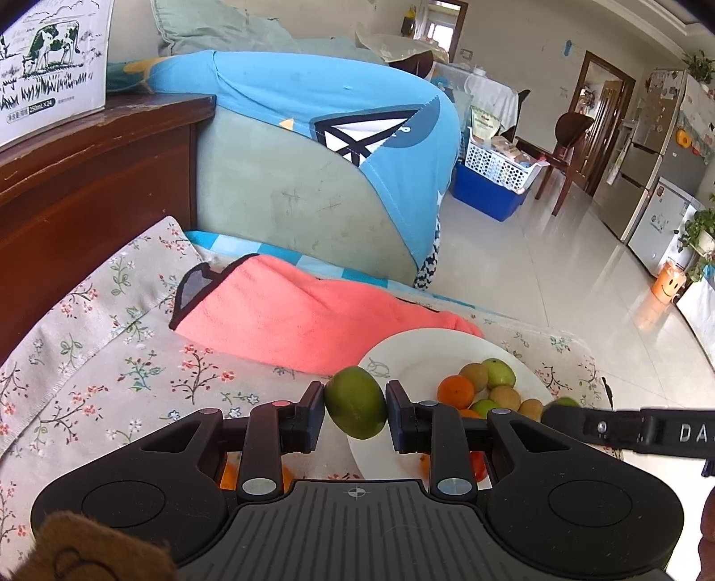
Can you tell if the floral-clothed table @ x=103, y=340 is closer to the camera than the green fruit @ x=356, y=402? no
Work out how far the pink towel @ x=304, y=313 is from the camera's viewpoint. approx. 0.284 m
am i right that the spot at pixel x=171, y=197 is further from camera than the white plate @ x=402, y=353 yes
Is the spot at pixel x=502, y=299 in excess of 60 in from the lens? no
